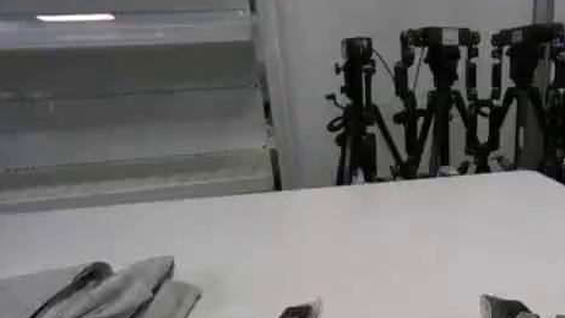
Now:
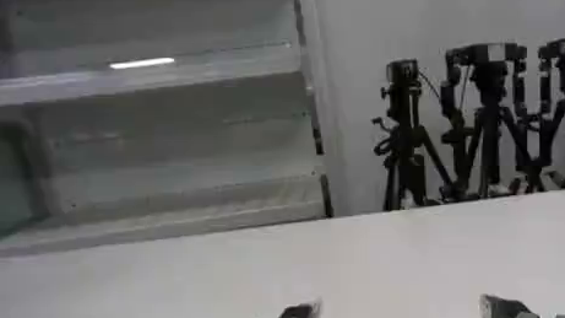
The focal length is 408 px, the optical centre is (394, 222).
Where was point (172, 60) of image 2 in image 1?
[112, 18]
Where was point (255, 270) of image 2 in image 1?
[198, 238]
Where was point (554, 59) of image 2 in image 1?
[505, 47]
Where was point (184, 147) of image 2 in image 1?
[125, 113]
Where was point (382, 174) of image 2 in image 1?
[334, 151]
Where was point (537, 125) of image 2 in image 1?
[487, 111]
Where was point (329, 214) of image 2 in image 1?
[278, 187]
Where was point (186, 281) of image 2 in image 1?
[126, 248]
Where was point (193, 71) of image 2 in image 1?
[135, 32]
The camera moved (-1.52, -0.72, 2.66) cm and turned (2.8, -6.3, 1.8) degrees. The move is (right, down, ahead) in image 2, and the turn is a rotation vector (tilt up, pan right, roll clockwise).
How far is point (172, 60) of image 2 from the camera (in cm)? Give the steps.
Match in image 1: (112, 18)
Lens distortion: small
Without the rotation = (112, 18) rotated by (-2.8, 6.3, -1.8) degrees = (174, 62)
Disparity in x = 174 - 172 = 2 px, too small to triangulate
Depth by eye ≈ 129.8 cm
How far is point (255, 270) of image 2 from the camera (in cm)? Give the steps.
Match in image 1: (198, 238)
Lens distortion: small
Without the rotation = (198, 238) rotated by (-2.8, 6.3, -1.8) degrees = (251, 262)
Disparity in y = 262 - 270 = -8 px, too small to triangulate
Depth by eye ≈ 50.9 cm
